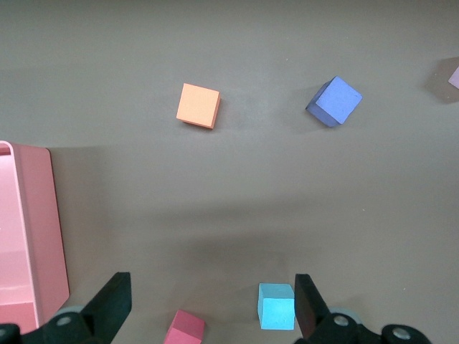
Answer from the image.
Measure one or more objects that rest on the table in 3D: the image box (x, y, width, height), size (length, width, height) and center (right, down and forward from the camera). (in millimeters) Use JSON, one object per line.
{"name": "blue cube", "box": [306, 76, 56, 51], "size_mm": [67, 64, 64], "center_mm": [176, -120, 487]}

